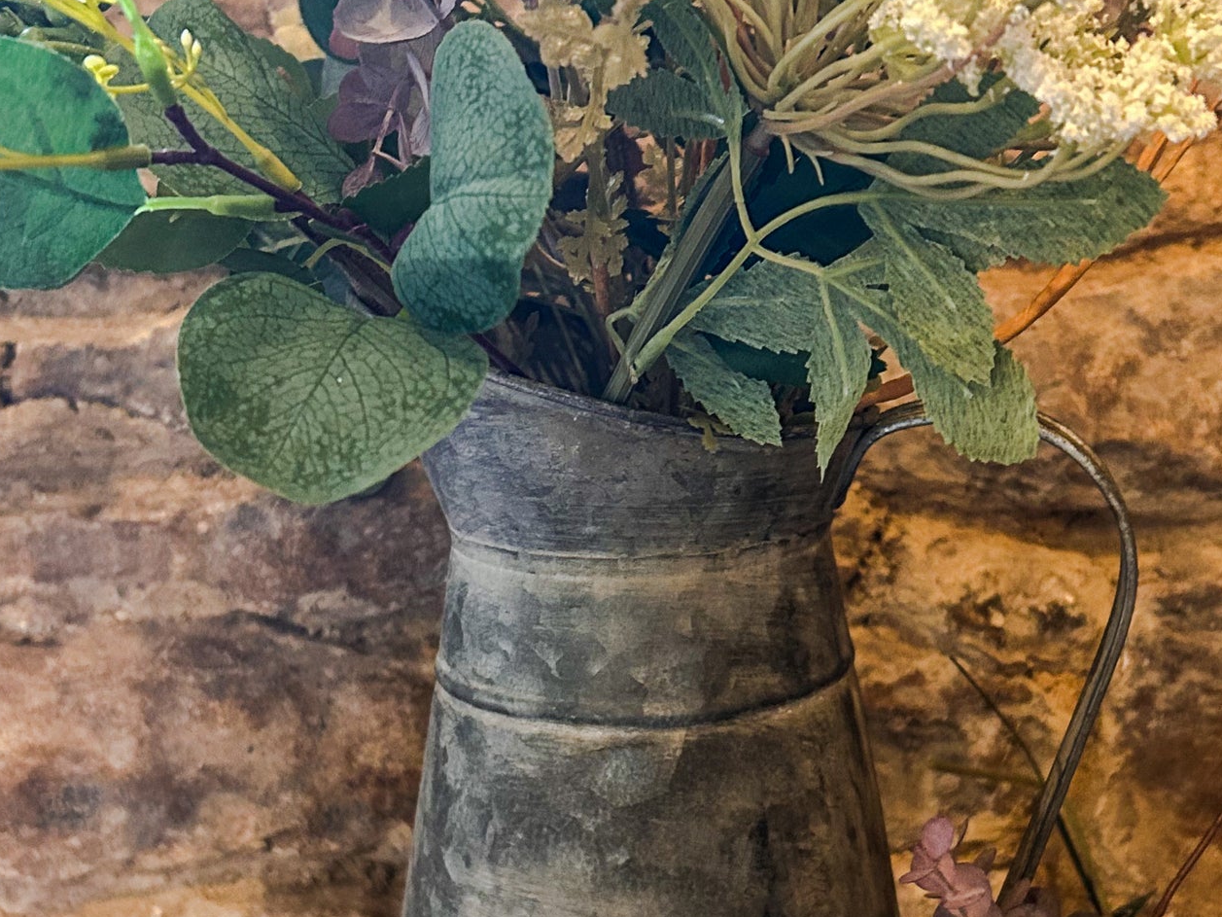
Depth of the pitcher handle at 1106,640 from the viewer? 532 millimeters
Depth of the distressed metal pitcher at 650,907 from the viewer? 516 millimeters
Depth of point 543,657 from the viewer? 521 millimeters
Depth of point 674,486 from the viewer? 504 millimeters
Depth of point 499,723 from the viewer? 532 millimeters
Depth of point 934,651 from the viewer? 709 millimeters
